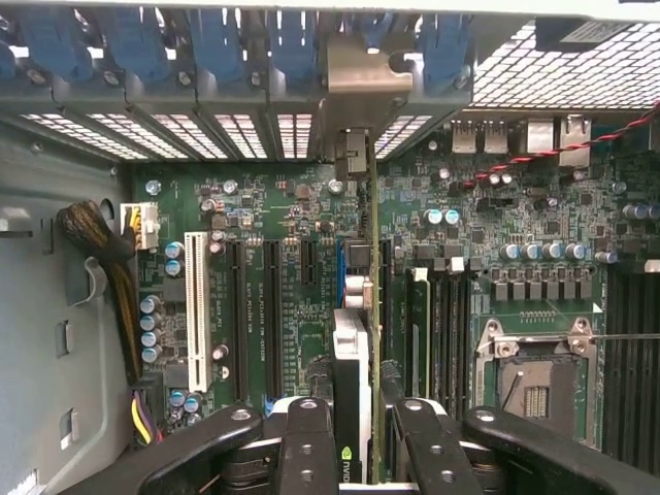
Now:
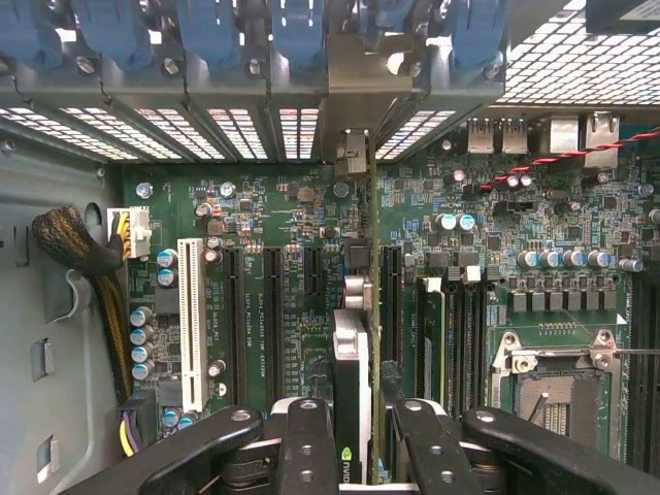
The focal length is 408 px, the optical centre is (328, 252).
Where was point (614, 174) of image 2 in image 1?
[589, 173]
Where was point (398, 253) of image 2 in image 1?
[388, 245]
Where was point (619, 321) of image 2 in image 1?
[595, 309]
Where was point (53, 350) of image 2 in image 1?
[73, 331]
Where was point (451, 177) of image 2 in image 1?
[437, 175]
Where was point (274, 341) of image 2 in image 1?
[273, 328]
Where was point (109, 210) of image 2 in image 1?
[122, 205]
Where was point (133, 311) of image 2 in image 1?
[143, 299]
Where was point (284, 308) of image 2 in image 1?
[282, 297]
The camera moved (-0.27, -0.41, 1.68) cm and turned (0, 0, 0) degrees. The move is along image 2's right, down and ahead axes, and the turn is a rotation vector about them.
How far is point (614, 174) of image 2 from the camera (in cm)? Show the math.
In image 1: (589, 173)
Lens distortion: small
Without the rotation = (589, 173) rotated by (0, 0, 0) degrees = (589, 173)
Disparity in x = 589 - 614 = -25 px
Pixels from centre = 589 - 328 = 261 px
Depth = (focal length · move right - pixels from centre · move ahead) / disparity = (408 · (-0.27) - 261 · 1.68) / (-25) = (-110.16 - 438.48) / (-25) = -548.64 / (-25) = 21.9 cm
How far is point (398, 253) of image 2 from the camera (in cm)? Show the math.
In image 1: (388, 245)
Lens distortion: small
Without the rotation = (388, 245) rotated by (0, 0, 0) degrees = (388, 245)
Disparity in x = 388 - 398 = -10 px
Pixels from centre = 388 - 328 = 60 px
Depth = (focal length · move right - pixels from centre · move ahead) / disparity = (408 · (-0.27) - 60 · 1.68) / (-10) = (-110.16 - 100.8) / (-10) = -210.96 / (-10) = 21.1 cm
